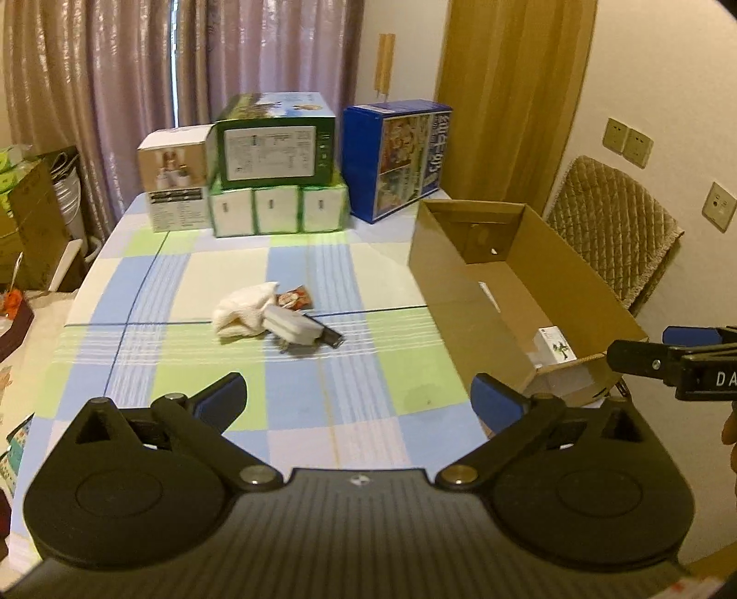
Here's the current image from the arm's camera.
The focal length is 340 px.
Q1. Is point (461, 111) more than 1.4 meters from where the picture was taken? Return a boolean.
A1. False

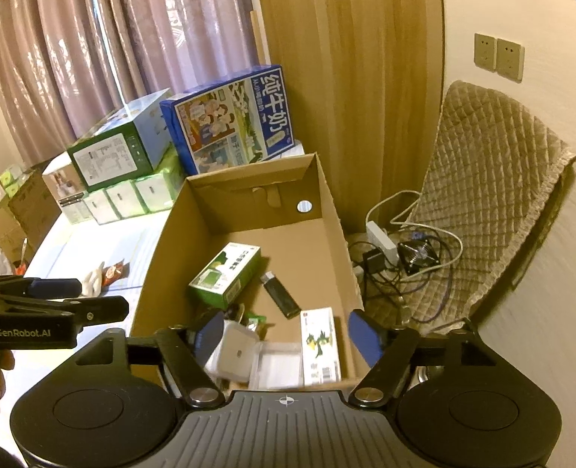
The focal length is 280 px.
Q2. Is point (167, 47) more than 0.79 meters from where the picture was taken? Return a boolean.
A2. True

